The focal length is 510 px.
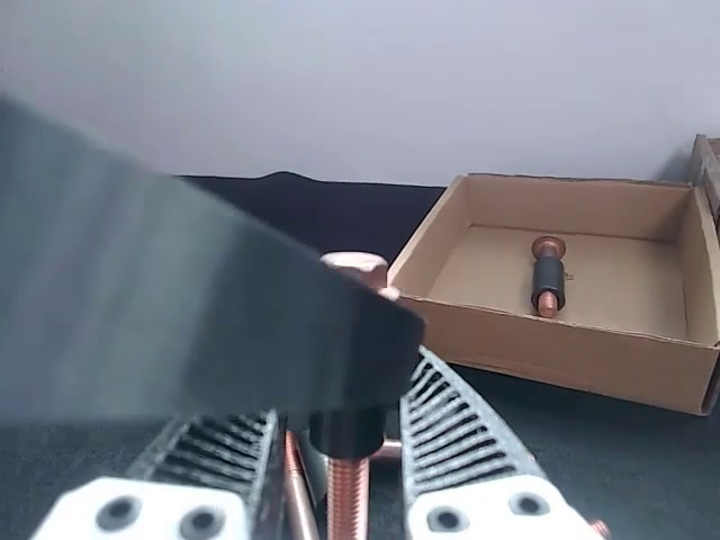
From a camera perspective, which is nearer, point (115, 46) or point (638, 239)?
point (638, 239)

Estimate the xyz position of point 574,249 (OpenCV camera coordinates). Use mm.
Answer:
(147, -9, 347)

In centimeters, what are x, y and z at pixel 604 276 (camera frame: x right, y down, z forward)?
(15.2, 0.8, 31.5)

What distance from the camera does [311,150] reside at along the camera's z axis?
52.3 centimetres

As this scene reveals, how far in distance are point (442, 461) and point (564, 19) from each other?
1.253 feet

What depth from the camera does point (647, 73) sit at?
1.225 feet

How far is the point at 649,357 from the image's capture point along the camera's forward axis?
0.721ft

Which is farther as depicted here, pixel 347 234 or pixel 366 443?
pixel 347 234

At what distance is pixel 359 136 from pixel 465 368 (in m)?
0.292

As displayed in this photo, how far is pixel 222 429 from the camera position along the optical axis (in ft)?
0.306

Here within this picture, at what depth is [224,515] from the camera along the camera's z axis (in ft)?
0.241

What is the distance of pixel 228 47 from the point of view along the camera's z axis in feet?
1.635

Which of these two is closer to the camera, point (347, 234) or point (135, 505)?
point (135, 505)

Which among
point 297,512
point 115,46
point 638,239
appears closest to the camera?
point 297,512

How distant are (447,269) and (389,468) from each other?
6.26 inches

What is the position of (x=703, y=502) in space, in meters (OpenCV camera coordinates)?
(0.128, 0.089, 0.188)

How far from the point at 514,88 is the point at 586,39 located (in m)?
0.060

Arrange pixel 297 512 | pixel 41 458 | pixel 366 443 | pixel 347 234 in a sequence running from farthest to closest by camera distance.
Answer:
pixel 347 234, pixel 41 458, pixel 297 512, pixel 366 443

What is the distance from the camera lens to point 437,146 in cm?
46.9

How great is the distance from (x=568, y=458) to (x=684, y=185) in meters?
0.215

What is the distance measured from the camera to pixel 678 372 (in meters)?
0.217

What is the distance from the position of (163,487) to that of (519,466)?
0.186 ft

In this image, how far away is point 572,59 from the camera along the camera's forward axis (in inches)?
15.27
